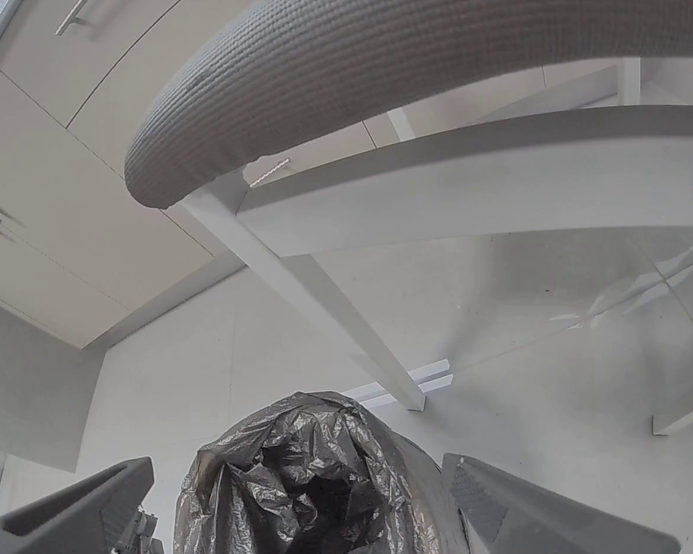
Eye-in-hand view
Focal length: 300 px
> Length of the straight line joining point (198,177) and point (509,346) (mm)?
~450 mm
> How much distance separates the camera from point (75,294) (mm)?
~694 mm
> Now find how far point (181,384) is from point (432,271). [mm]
~653 mm
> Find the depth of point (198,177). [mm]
~97 mm
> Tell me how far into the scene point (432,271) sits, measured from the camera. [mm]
~551 mm
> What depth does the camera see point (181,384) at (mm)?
~675 mm
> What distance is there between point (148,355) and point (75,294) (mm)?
~307 mm
